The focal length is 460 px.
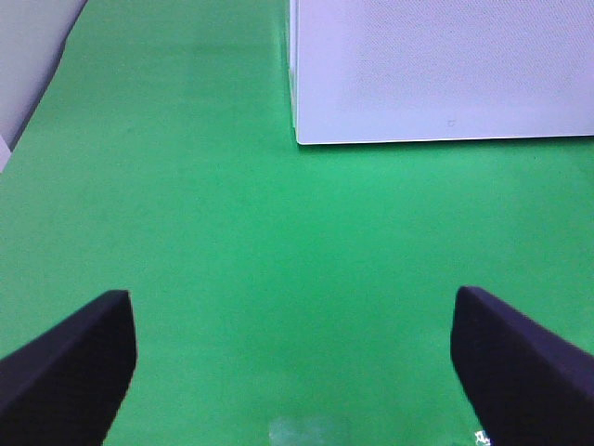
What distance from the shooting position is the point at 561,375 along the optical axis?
0.078m

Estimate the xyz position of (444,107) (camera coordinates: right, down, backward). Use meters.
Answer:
(0.149, -0.095, -0.460)

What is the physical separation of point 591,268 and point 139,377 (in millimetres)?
382

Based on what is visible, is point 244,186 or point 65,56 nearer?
point 244,186

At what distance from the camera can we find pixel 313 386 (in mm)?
338

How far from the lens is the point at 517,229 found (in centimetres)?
42.7

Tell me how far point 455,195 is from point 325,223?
0.438ft

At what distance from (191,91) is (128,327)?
49.3cm

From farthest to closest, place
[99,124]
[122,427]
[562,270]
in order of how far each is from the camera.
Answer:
[99,124]
[562,270]
[122,427]

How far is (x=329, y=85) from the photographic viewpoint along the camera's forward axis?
0.430 metres

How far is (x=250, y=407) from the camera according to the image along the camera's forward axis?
0.330 meters

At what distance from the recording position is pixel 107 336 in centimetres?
10.3

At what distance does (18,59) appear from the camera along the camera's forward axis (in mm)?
544

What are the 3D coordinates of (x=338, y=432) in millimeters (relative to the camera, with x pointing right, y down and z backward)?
(30, 158, -318)

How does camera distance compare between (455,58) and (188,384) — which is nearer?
(188,384)

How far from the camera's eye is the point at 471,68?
0.427 meters

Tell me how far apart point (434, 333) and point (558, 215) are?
0.181 meters
